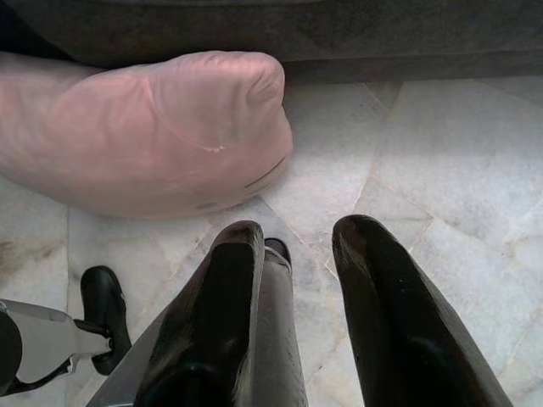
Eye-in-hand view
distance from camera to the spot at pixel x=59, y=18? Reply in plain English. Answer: In this image, the depth of the spot at pixel x=59, y=18 is roughly 294 mm.
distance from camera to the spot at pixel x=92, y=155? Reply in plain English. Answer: In this image, the depth of the spot at pixel x=92, y=155 is roughly 361 mm.
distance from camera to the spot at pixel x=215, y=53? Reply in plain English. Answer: In this image, the depth of the spot at pixel x=215, y=53 is roughly 334 mm.
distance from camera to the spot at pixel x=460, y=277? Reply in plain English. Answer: In this image, the depth of the spot at pixel x=460, y=277 is roughly 619 mm.
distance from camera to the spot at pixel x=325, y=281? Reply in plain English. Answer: In this image, the depth of the spot at pixel x=325, y=281 is roughly 625 mm.
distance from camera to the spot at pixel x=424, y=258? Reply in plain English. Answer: In this image, the depth of the spot at pixel x=424, y=258 is roughly 623 mm.
